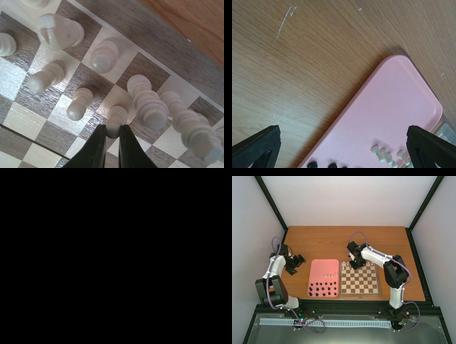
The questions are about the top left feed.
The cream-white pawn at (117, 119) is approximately 12 mm in width.
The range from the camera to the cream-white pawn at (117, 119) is 95 mm.
